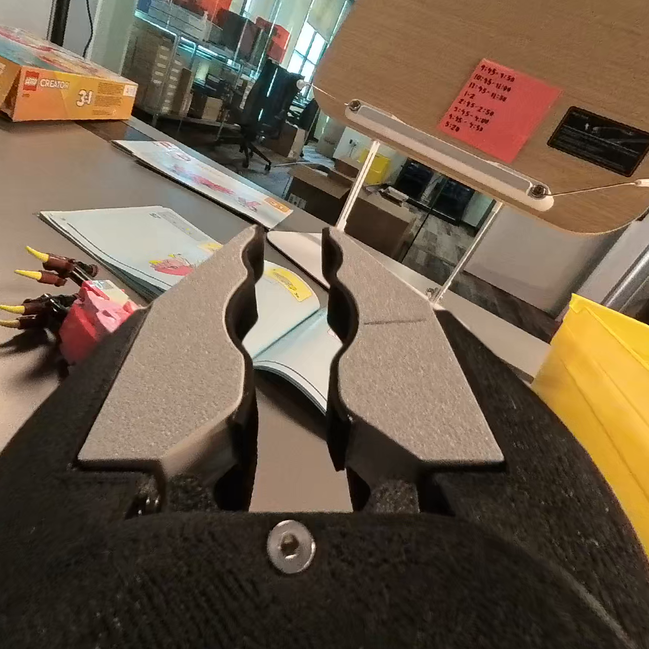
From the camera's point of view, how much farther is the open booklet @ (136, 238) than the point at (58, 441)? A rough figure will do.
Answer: About 24 centimetres
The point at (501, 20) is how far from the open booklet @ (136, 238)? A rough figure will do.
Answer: About 40 centimetres
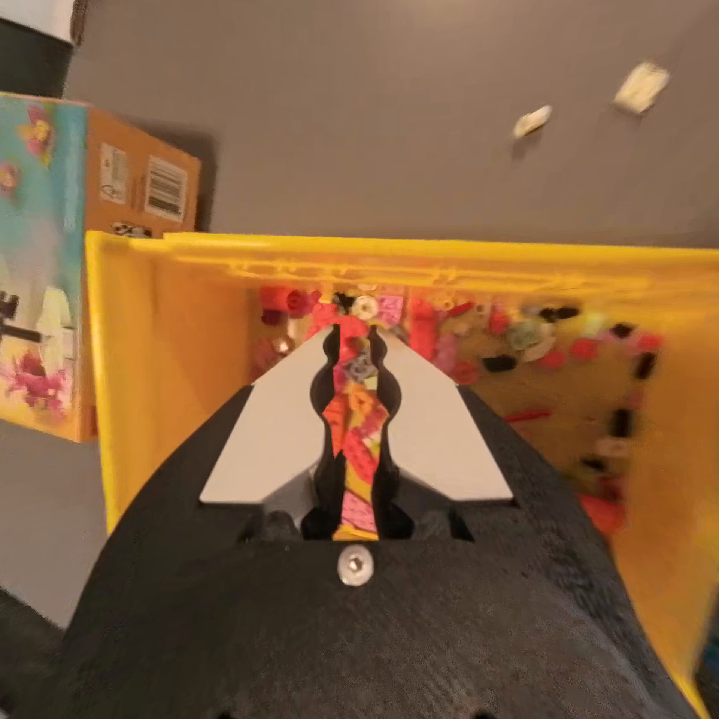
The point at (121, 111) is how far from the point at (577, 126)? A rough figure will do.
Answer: About 30 centimetres
